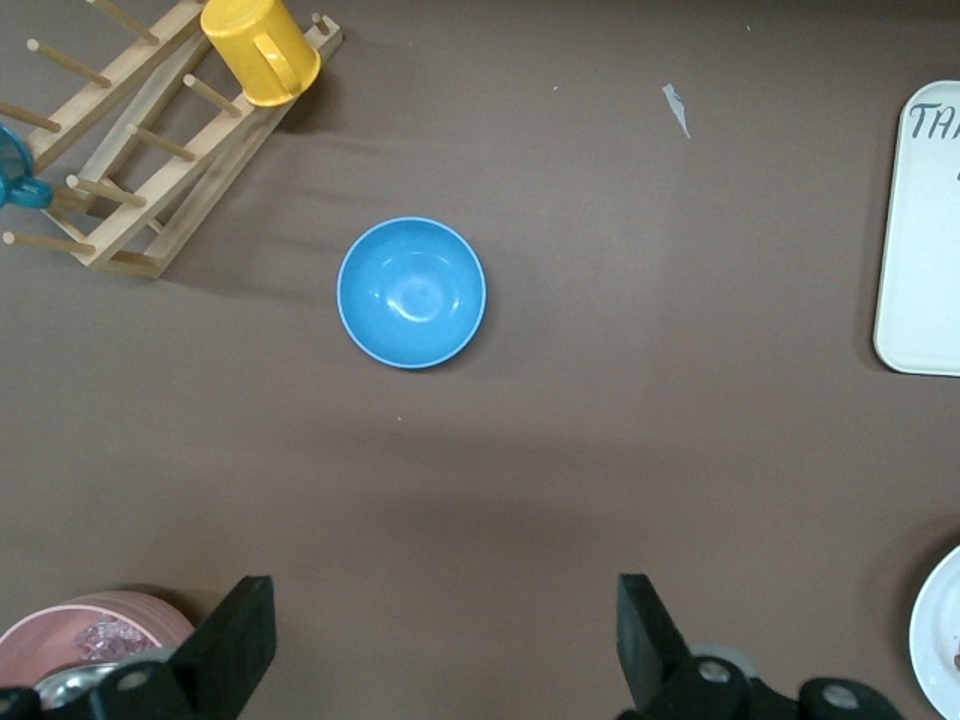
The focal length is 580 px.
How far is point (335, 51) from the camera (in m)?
0.555
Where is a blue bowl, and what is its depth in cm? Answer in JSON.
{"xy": [411, 285], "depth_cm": 55.5}
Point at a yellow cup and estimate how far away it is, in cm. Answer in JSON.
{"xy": [255, 33], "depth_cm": 44.4}
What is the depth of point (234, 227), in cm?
57.4
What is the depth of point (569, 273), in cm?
55.9
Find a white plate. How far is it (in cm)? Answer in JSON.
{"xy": [918, 306], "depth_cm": 54.0}
